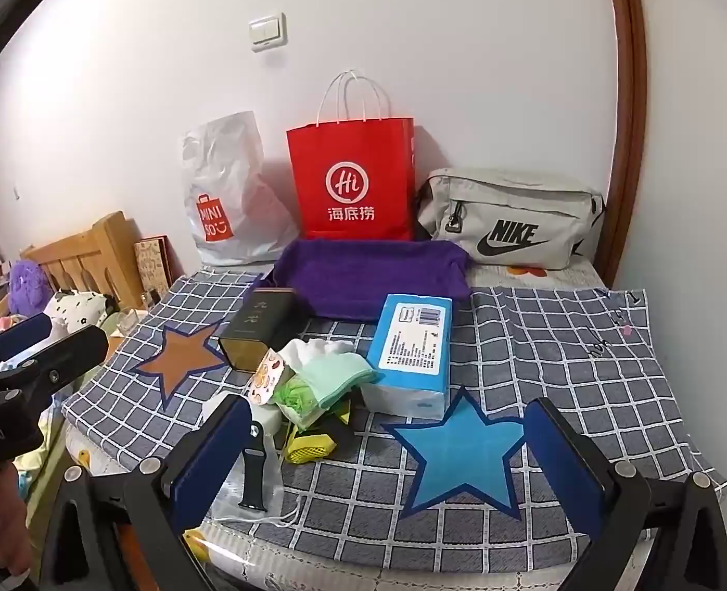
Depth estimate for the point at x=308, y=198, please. about 63.3 cm
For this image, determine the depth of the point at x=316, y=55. about 55.1 cm
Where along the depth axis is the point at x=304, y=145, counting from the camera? about 56.9 cm
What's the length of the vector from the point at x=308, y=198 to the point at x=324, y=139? about 12.9 cm
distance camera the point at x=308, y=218 about 66.1 cm
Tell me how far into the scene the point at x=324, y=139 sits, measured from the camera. about 55.4 cm
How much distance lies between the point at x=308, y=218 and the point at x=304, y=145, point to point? about 15.8 cm
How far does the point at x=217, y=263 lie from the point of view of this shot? about 68.5 cm
